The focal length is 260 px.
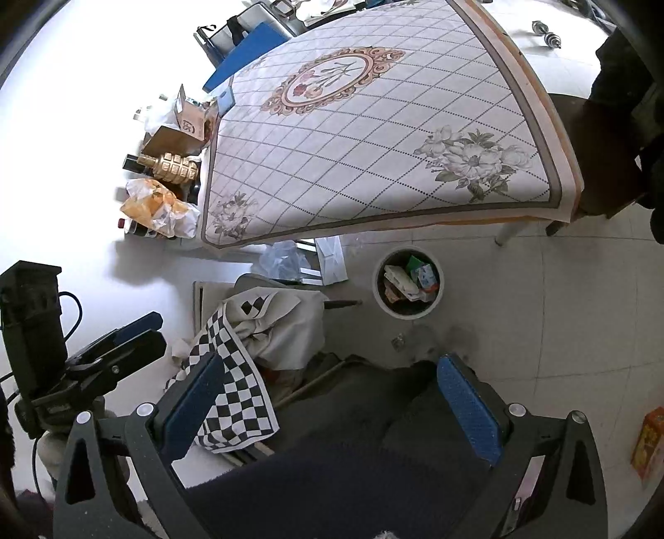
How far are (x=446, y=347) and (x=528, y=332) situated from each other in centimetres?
37.1

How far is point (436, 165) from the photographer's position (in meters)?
0.370

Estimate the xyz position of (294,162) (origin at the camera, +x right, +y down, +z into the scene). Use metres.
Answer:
(-0.075, -0.257, 0.517)

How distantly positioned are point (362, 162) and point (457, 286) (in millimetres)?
757

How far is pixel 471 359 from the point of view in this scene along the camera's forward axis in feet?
3.035

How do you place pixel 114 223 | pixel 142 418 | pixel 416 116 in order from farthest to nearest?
pixel 114 223
pixel 416 116
pixel 142 418

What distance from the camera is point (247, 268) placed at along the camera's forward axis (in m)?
1.232

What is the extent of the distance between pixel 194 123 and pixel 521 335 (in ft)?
4.715

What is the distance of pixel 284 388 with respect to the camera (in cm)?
87.0

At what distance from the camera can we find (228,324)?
78.9cm

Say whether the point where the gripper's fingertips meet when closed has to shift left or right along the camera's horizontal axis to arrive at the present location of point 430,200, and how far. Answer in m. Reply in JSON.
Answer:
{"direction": "right", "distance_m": 0.163}

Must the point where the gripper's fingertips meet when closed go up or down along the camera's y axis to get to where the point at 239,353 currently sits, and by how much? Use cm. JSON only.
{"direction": "down", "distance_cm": 20.0}

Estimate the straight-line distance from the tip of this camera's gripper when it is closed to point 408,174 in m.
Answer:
0.366

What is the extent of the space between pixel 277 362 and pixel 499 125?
91.2cm

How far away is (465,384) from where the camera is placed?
8.7cm

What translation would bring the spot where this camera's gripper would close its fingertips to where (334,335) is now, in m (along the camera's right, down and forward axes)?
(0.025, 0.234, 1.125)

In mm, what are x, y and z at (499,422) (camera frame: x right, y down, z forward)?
(55, 46, 61)

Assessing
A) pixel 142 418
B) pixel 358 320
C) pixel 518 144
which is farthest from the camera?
pixel 358 320

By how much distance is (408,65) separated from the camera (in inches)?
15.31

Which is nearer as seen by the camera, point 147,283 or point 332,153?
point 332,153

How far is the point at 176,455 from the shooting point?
0.061 meters

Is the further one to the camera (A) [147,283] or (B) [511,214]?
(A) [147,283]

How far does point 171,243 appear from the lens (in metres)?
0.830

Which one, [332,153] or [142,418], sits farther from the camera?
[332,153]

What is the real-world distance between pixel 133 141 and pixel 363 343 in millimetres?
1344

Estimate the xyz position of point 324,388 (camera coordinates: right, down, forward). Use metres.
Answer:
(-0.019, 0.412, 0.927)

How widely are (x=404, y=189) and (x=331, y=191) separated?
0.461ft
